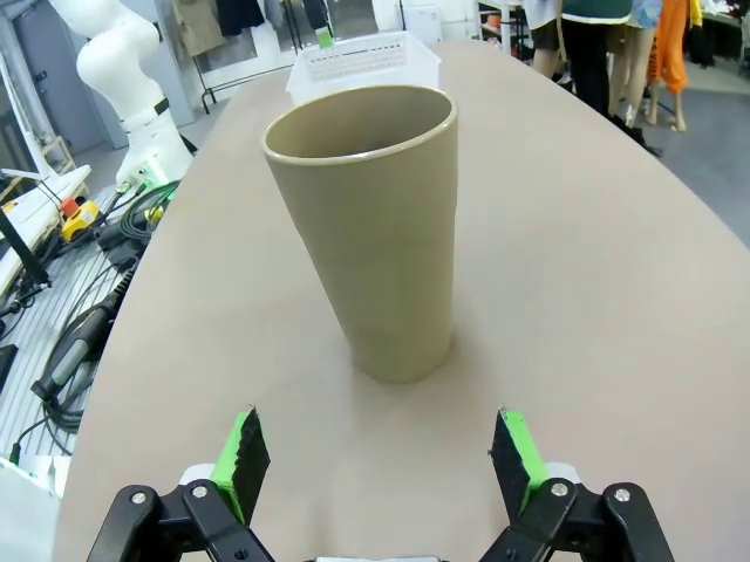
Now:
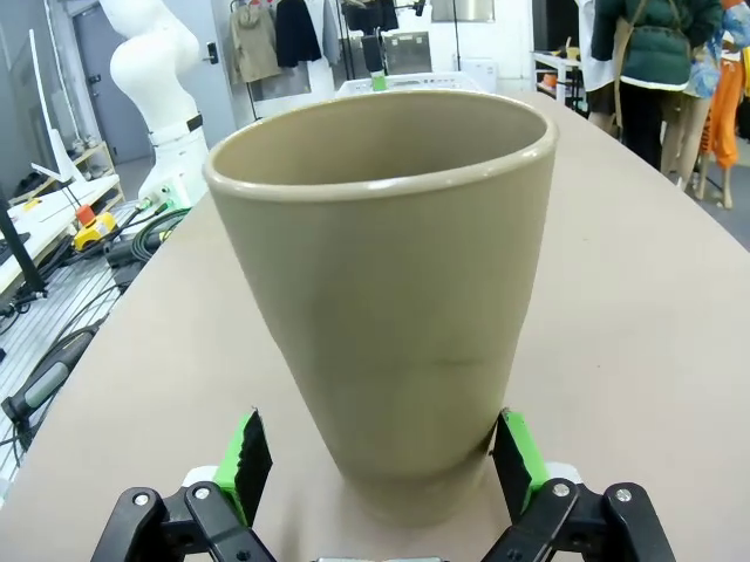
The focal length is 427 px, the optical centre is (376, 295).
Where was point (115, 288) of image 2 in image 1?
[112, 268]
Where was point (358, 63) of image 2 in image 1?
[301, 23]
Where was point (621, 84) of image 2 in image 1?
[563, 22]
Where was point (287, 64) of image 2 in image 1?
[231, 33]
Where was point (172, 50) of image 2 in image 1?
[134, 42]
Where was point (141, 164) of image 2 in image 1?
[98, 152]
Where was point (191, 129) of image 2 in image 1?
[159, 112]
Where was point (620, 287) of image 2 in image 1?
[549, 203]
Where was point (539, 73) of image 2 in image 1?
[483, 14]
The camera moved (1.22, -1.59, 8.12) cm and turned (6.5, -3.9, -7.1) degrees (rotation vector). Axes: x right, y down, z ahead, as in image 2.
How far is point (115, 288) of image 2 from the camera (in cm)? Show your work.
Same point in image 1: (112, 268)
Lens distortion: too large to triangulate
Estimated depth ≈ 64.3 cm
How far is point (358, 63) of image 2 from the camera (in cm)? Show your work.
Same point in image 1: (301, 23)
Lens distortion: too large to triangulate
Estimated depth ≈ 360.1 cm
